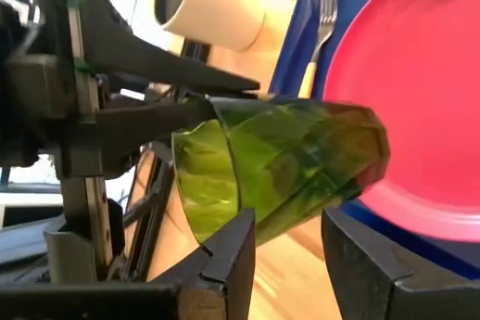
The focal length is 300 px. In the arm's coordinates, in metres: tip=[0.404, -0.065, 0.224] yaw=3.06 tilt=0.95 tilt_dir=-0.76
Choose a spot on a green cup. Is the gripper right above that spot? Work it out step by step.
Green cup: pixel (289, 154)
Spot straight below the gripper: (459, 219)
Offset right in the picture ≈ -0.022 m
Offset up in the picture ≈ 0.030 m
Picture right, in the arm's axes = (cos(yaw), sin(yaw)) = (cos(3.06), sin(3.06)) = (-0.997, 0.082)
Picture up, in the arm's axes = (-sin(yaw), cos(yaw)) = (-0.082, -0.997)
Move = offset right · picture right + offset up · picture up = -0.022 · (-0.997, 0.082) + 0.030 · (-0.082, -0.997) = (0.019, -0.032) m
Target = tip + move = (0.404, -0.065) + (0.019, -0.032) = (0.423, -0.097) m
Length of the move = √(0.019² + (-0.032)²) = 0.037 m
Lined up (within 0.02 m)? 0.037 ≥ 0.02, so no
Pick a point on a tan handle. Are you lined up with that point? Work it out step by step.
Tan handle: pixel (309, 70)
Spot straight below the gripper: (459, 219)
Offset right in the picture ≈ -0.148 m
Offset up in the picture ≈ 0.188 m
Picture right, in the arm's axes = (cos(yaw), sin(yaw)) = (cos(3.06), sin(3.06)) = (-0.997, 0.082)
Picture up, in the arm's axes = (-sin(yaw), cos(yaw)) = (-0.082, -0.997)
Move = offset right · picture right + offset up · picture up = -0.148 · (-0.997, 0.082) + 0.188 · (-0.082, -0.997) = (0.132, -0.200) m
Target = tip + move = (0.404, -0.065) + (0.132, -0.200) = (0.536, -0.265) m
Length of the move = √(0.132² + (-0.200)²) = 0.240 m
Lined up (within 0.02 m)? 0.240 ≥ 0.02, so no
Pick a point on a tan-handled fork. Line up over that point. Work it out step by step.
Tan-handled fork: pixel (330, 17)
Spot straight below the gripper: (459, 219)
Offset right in the picture ≈ -0.118 m
Offset up in the picture ≈ 0.251 m
Picture right, in the arm's axes = (cos(yaw), sin(yaw)) = (cos(3.06), sin(3.06)) = (-0.997, 0.082)
Picture up, in the arm's axes = (-sin(yaw), cos(yaw)) = (-0.082, -0.997)
Move = offset right · picture right + offset up · picture up = -0.118 · (-0.997, 0.082) + 0.251 · (-0.082, -0.997) = (0.097, -0.260) m
Target = tip + move = (0.404, -0.065) + (0.097, -0.260) = (0.501, -0.325) m
Length of the move = √(0.097² + (-0.260)²) = 0.278 m
Already lined up (within 0.02 m)? 0.278 ≥ 0.02, so no
